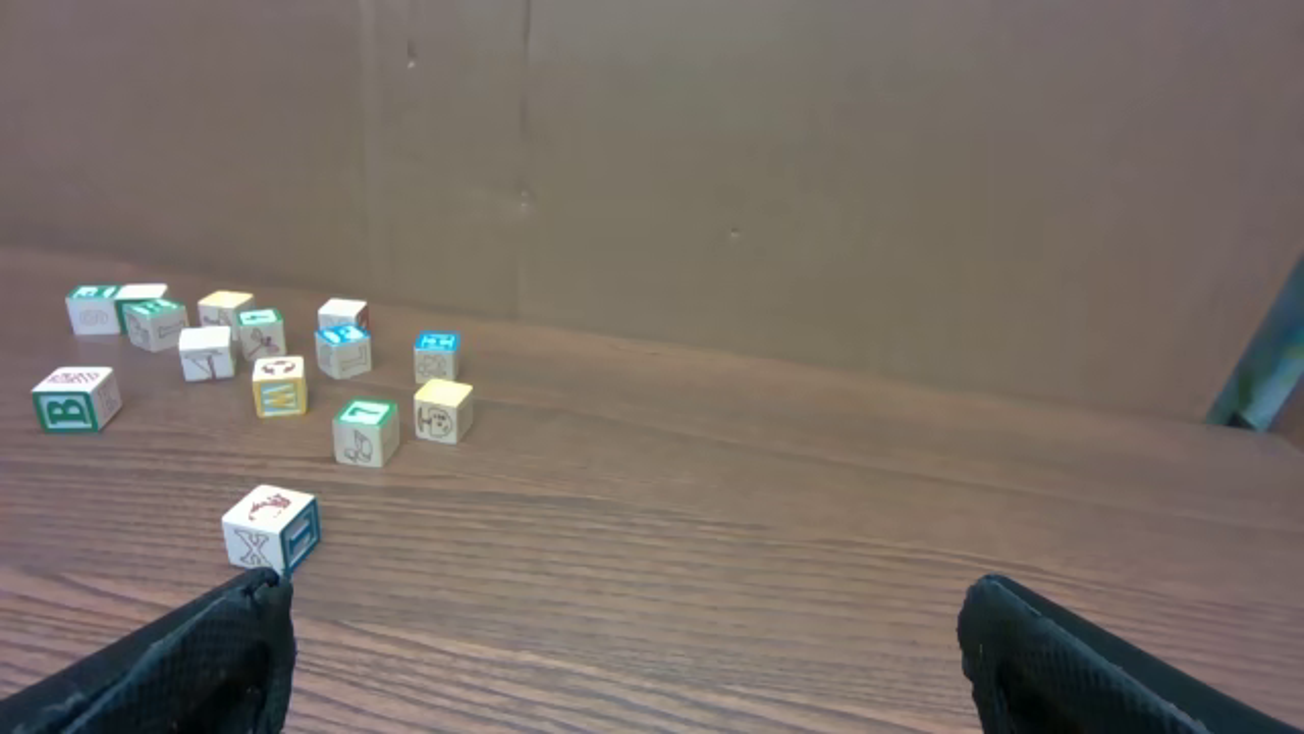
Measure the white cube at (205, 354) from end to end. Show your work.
Actual size ≈ 3.8 cm
Opposite edges: (202, 326), (208, 379)
Size in the image = √((208 - 202)² + (379 - 326)²) = 53 px
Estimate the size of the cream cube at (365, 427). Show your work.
Actual size ≈ 4.1 cm
Opposite edges: (365, 400), (365, 465)
Size in the image = 465 - 400 = 65 px
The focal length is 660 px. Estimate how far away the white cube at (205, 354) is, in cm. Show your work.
Depth = focal length · actual size / size in the image = 660 · 3.8 / 53 = 47.3 cm
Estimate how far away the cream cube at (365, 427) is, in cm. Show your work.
Depth = focal length · actual size / size in the image = 660 · 4.1 / 65 = 41.6 cm
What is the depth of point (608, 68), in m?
0.549
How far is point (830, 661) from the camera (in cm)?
32.0
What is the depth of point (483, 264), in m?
0.630
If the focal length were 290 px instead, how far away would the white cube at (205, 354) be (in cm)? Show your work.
Depth = focal length · actual size / size in the image = 290 · 3.8 / 53 = 20.8 cm
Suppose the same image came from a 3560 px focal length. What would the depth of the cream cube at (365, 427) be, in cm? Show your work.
Depth = focal length · actual size / size in the image = 3560 · 4.1 / 65 = 224.6 cm
